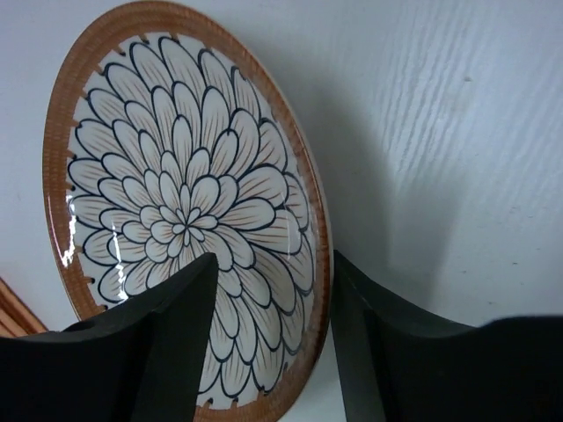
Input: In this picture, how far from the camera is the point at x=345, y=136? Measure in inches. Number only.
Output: 5.5
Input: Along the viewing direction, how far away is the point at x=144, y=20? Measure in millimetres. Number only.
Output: 150
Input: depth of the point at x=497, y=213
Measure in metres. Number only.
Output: 0.113
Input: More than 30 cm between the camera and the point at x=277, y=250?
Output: no
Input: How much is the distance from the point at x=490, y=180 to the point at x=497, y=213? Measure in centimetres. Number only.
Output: 1.1
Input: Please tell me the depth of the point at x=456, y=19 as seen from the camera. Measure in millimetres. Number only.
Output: 111
